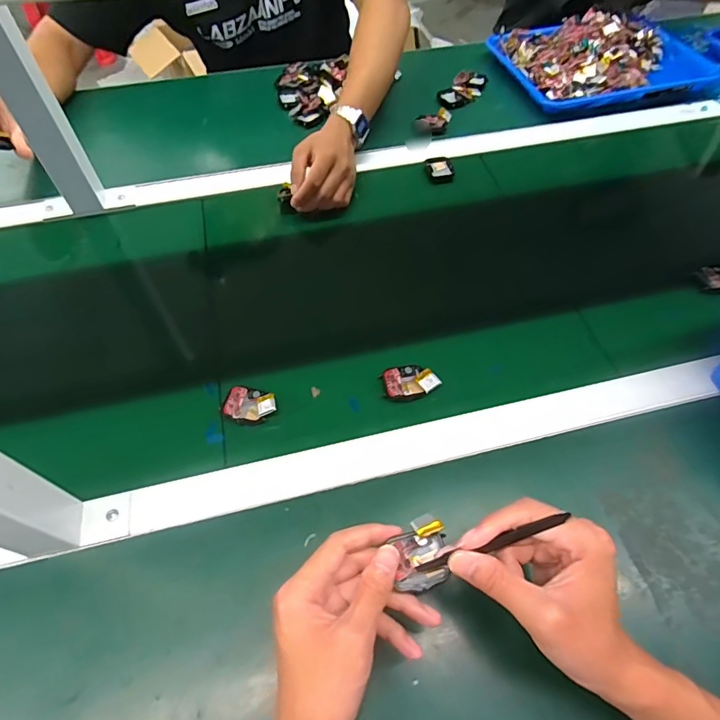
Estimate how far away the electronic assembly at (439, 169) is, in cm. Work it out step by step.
Endpoints: (424, 170), (454, 170)
Actual span ~ 4.3 cm
Span in pixels = 454 - 424 = 30 px
Focal length ~ 470 px
Distance = focal length * actual span / span in pixels = 470 * 4.3 / 30 = 67.4 cm
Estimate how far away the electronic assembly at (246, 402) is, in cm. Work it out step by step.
Endpoints: (224, 400), (276, 412)
Actual span ~ 5.3 cm
Span in pixels = sqrt((276 - 224)**2 + (412 - 400)**2) = 53 px
Distance = focal length * actual span / span in pixels = 470 * 5.3 / 53 = 47.0 cm
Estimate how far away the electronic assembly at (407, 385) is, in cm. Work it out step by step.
Endpoints: (385, 394), (441, 380)
Actual span ~ 5.9 cm
Span in pixels = sqrt((441 - 385)**2 + (394 - 380)**2) = 58 px
Distance = focal length * actual span / span in pixels = 470 * 5.9 / 58 = 47.8 cm
